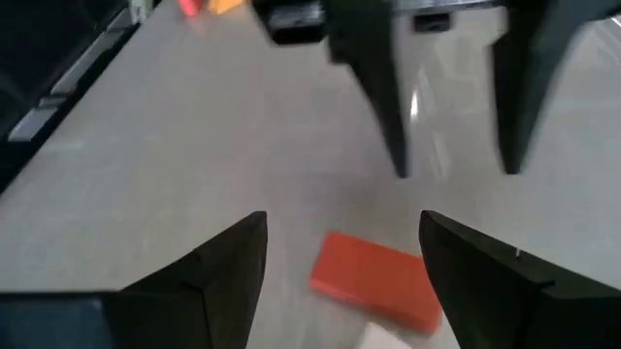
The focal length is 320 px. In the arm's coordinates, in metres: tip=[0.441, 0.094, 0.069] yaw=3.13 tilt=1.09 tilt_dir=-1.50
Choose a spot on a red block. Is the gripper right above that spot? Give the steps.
Red block: pixel (367, 274)
Where the gripper would land: (349, 289)
Gap right in the picture ≈ 0.009 m
Gap up in the picture ≈ 0.007 m
Picture right, in the arm's axes = (cos(yaw), sin(yaw)) = (cos(3.13), sin(3.13)) = (-1.000, 0.012)
Picture up, in the arm's axes = (-sin(yaw), cos(yaw)) = (-0.012, -1.000)
Move = gap right × picture right + gap up × picture up = 0.009 × (-1.000, 0.012) + 0.007 × (-0.012, -1.000) = (-0.009, -0.007) m
Goal = tip + move = (0.441, 0.094) + (-0.009, -0.007) = (0.432, 0.087) m
Distance to move = √((-0.009)² + (-0.007)²) = 0.011 m
Lined up (within 0.02 m)? 0.011 < 0.02, so yes
